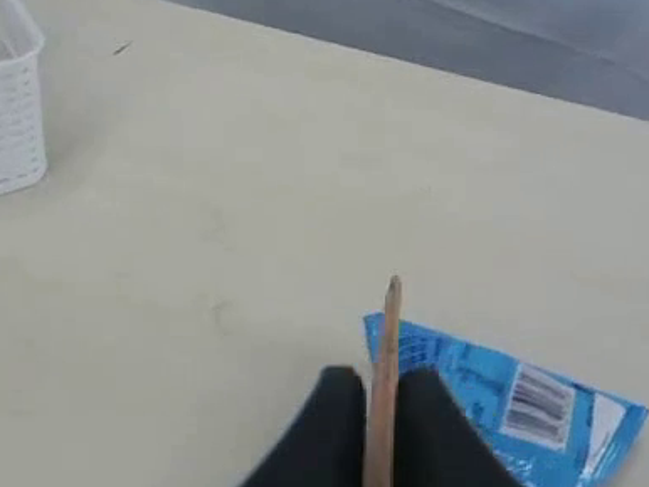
Give me the depth of the blue foil snack bag @ <535, 408>.
=> 0.38 m
Ranking point <375, 36> and point <212, 380> by distance from the camera, which comes out farther?
=> point <375, 36>
Compute the depth of point <404, 54> in camera coordinates.
=> 0.92 m
Tell me how far into the scene point <520, 408> sits, measured from the camera.
=> 0.38 m
